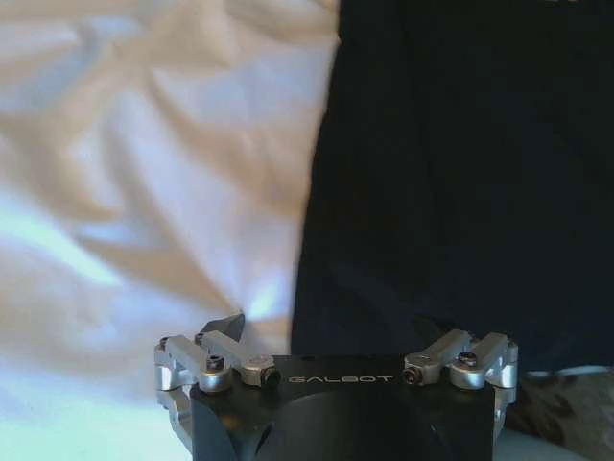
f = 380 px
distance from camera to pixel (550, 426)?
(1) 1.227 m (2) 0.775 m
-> (2)
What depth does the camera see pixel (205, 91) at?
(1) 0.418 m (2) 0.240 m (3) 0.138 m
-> (2)
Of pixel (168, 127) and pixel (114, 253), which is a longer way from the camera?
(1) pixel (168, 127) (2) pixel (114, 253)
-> (1)
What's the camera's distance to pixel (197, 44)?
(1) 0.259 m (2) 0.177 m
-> (1)
